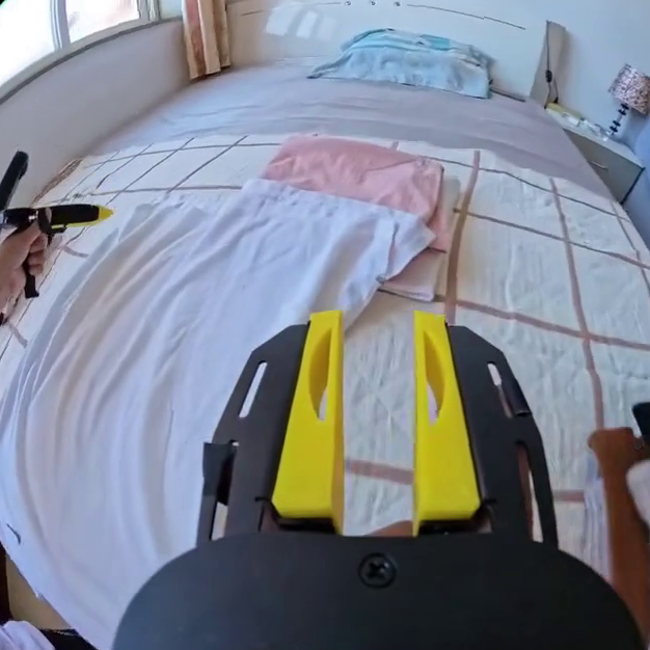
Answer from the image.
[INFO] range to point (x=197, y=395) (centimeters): 28.0
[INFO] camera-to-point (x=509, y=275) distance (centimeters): 33.0
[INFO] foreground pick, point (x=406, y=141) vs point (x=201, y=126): point (x=406, y=141)
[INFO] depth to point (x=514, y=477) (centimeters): 5.3
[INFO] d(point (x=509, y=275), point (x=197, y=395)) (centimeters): 39.8
